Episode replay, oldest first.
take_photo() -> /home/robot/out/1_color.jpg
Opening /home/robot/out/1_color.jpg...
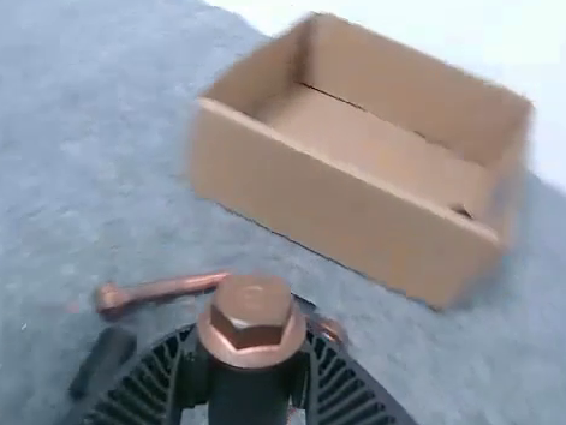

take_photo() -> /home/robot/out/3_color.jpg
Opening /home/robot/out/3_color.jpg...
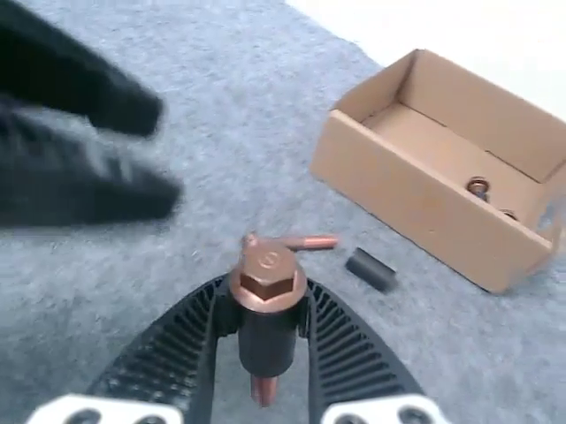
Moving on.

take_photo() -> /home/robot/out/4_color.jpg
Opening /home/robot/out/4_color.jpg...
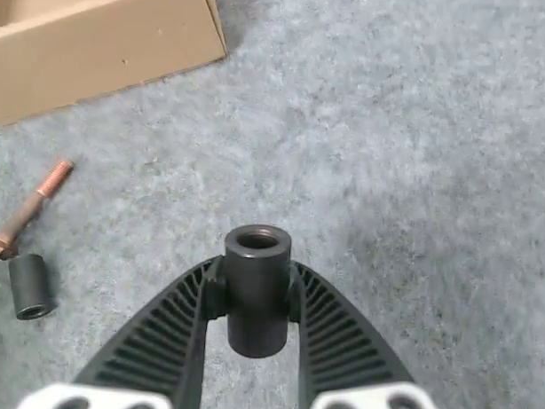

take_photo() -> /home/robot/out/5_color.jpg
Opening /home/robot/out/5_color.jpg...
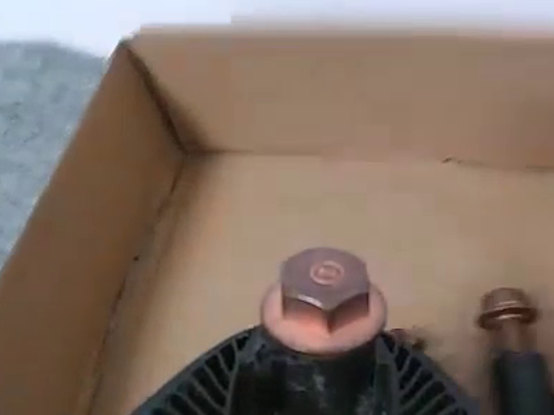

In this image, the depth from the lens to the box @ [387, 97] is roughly 249mm.
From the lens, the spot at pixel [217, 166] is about 290mm away.
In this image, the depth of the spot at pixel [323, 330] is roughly 112mm.
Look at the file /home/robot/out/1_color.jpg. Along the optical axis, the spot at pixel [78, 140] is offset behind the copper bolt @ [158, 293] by 76mm.
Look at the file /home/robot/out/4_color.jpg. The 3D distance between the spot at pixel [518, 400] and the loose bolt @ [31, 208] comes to 285mm.
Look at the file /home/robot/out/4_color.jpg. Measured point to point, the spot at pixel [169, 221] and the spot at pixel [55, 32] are 131mm apart.
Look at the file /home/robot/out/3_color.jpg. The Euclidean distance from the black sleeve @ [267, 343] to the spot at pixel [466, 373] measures 206mm.
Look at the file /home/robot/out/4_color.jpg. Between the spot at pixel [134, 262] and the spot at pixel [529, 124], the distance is 244mm.
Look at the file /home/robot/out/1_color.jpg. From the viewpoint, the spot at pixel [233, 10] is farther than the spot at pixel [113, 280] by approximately 262mm.
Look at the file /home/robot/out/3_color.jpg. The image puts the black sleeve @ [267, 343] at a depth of 124mm.
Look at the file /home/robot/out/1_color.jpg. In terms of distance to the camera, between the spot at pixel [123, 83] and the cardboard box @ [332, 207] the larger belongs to the spot at pixel [123, 83].
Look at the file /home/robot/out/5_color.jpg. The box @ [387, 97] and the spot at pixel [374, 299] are 146mm apart.
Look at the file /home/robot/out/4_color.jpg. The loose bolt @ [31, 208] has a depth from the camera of 252mm.
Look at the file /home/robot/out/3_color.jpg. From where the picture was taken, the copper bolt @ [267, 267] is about 115mm away.
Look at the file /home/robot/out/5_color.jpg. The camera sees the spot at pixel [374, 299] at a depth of 118mm.
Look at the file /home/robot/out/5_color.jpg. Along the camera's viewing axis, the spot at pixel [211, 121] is 277mm out.
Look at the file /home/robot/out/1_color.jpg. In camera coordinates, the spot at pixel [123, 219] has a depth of 319mm.
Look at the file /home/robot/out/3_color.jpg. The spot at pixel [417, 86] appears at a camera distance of 440mm.
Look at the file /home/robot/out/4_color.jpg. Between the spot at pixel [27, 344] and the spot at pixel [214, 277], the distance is 172mm.
